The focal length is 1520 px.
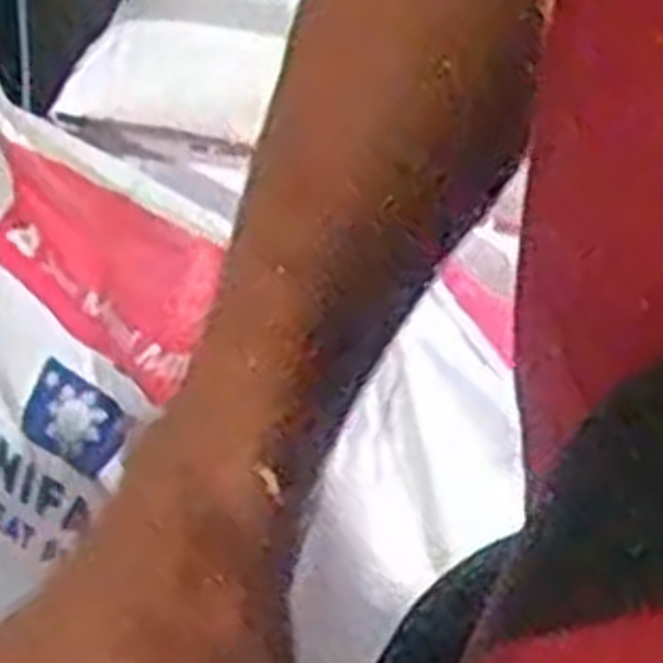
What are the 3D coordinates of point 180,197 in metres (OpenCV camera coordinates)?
(-0.123, -0.109, 1.240)

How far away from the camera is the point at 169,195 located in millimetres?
1245

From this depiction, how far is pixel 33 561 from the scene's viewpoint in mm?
1247

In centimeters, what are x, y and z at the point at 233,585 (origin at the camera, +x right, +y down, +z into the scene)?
(-2.2, 5.8, 34.5)

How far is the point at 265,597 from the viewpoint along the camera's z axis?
347 millimetres

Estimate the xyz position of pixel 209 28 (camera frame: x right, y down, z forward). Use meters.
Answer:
(-0.097, -0.240, 1.227)

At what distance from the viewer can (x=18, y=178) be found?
1253 mm

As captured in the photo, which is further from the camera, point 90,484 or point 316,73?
point 90,484

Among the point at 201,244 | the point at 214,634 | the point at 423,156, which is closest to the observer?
the point at 214,634

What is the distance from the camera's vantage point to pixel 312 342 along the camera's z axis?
37.3cm

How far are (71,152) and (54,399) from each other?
203mm

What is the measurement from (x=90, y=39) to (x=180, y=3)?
8.1 centimetres

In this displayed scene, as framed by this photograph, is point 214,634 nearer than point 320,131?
Yes

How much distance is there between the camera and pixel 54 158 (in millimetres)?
1246

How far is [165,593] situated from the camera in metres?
0.344

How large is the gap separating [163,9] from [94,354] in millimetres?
282

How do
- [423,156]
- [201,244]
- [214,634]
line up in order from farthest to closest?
1. [201,244]
2. [423,156]
3. [214,634]

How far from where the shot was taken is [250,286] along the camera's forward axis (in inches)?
15.32

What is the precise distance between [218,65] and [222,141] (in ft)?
0.197

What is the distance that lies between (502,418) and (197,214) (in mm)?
313

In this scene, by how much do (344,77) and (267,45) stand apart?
85.6 centimetres

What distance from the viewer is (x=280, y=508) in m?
0.358
